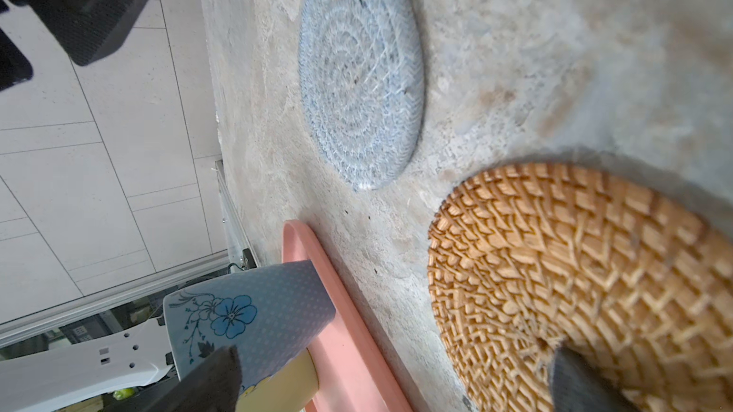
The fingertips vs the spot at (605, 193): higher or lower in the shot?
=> lower
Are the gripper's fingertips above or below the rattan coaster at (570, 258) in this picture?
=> below
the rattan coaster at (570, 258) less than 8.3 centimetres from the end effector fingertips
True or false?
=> true
